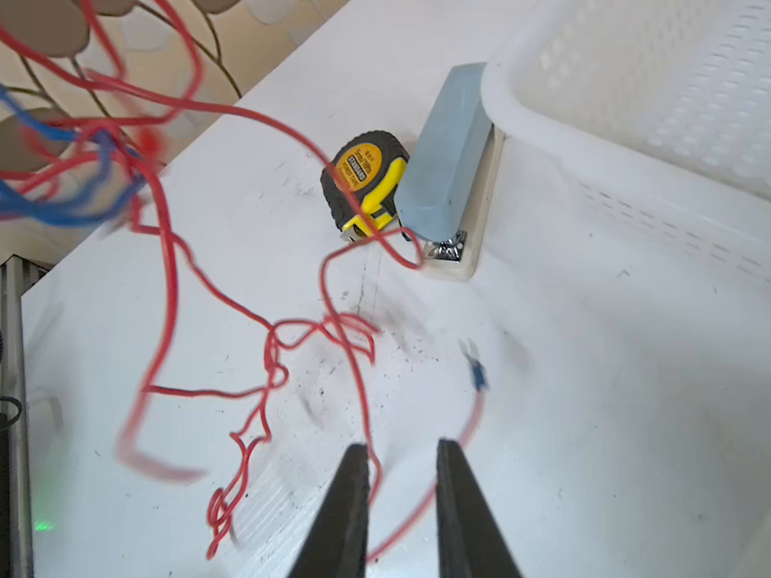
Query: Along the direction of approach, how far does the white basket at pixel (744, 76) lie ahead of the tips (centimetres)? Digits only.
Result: 21.0
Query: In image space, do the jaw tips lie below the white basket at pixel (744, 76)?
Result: yes
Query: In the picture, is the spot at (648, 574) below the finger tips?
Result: yes
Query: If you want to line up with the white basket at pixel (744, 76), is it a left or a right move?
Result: right
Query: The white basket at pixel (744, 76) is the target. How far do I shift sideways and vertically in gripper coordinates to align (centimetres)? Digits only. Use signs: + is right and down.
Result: 22.0, -5.1
